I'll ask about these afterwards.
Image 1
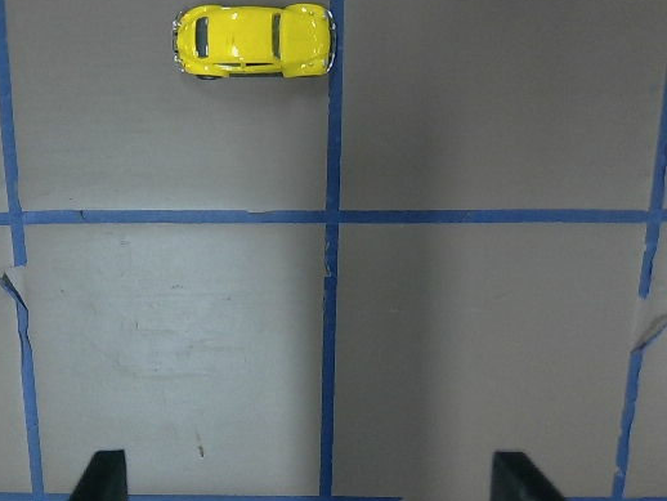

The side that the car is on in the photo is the left.
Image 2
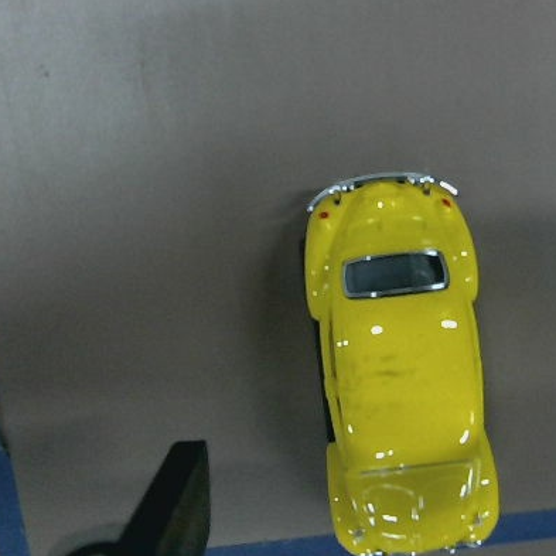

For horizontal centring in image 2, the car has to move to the left.
